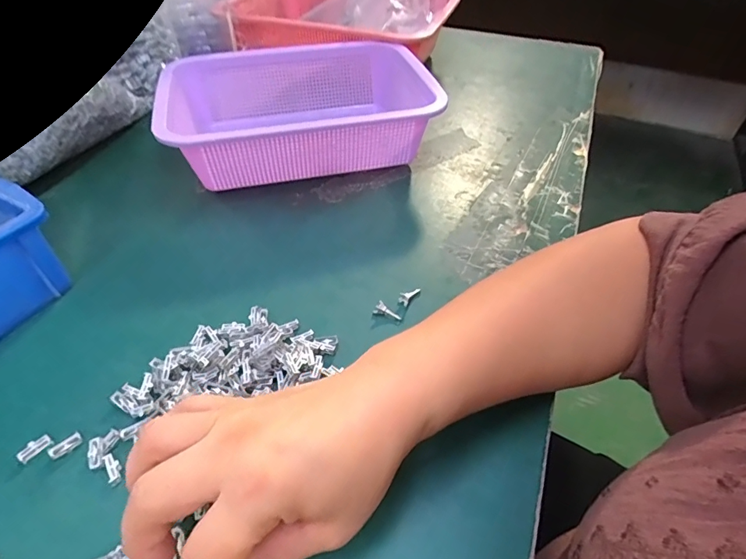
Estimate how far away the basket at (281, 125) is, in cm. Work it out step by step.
Opposite edges: (151, 131), (446, 94)
True span: about 31.2 cm
Span in pixels = sqrt((446 - 151)^2 + (131 - 94)^2) = 297 px
Focal length: about 440 px
Distance from the camera = focal length * true span / span in pixels = 440 * 31.2 / 297 = 46.2 cm
